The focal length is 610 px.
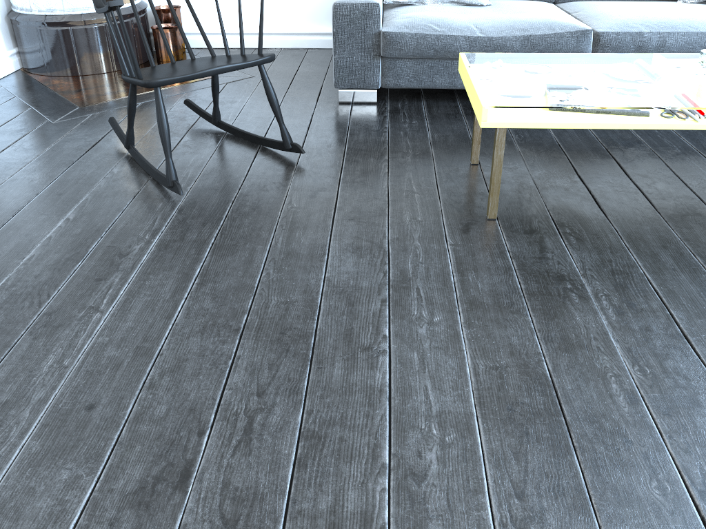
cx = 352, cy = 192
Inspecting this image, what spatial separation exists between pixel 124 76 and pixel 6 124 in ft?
3.12

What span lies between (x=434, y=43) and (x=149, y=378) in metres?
1.97

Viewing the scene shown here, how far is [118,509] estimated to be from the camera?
1033mm

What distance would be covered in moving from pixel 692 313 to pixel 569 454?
0.60m

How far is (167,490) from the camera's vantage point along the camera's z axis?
1.07 meters

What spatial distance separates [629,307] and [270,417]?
0.92m

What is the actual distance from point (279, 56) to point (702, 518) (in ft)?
10.7

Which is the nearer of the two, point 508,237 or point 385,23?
point 508,237

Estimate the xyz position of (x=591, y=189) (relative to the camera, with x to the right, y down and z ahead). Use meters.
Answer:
(0.83, -0.01, 2.10)

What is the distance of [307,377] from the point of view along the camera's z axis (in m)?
1.31

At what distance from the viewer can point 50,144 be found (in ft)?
8.26

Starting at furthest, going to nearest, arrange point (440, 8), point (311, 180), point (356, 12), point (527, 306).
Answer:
point (440, 8), point (356, 12), point (311, 180), point (527, 306)

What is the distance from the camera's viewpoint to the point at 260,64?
2198 millimetres

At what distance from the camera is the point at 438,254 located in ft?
5.70

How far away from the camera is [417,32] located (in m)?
2.76

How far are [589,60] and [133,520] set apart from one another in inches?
420

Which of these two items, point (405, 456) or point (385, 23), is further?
point (385, 23)

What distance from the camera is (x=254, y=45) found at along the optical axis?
157 inches

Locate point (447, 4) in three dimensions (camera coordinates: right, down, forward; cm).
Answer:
(49, -98, 315)

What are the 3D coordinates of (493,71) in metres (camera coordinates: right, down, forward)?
(2.40, -2.07, 10.37)

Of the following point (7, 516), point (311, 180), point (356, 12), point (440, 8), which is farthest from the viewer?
point (440, 8)

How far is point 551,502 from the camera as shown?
3.40ft

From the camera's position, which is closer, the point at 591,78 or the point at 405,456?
the point at 405,456
